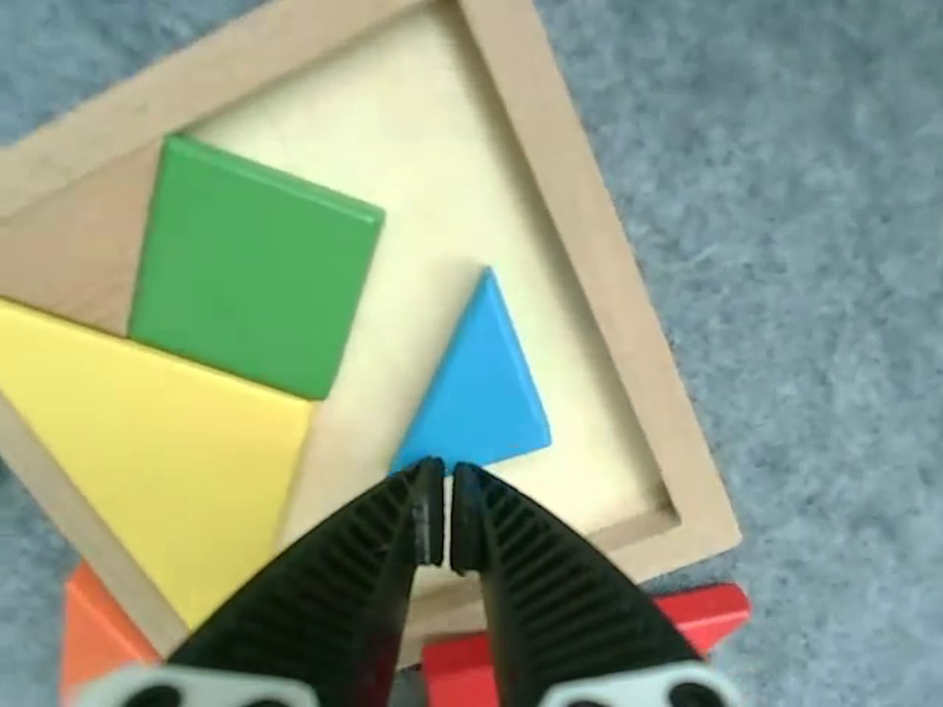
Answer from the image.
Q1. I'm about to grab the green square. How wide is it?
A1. 0.035 meters

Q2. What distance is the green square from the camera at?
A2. 0.109 meters

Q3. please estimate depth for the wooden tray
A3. 0.109 meters

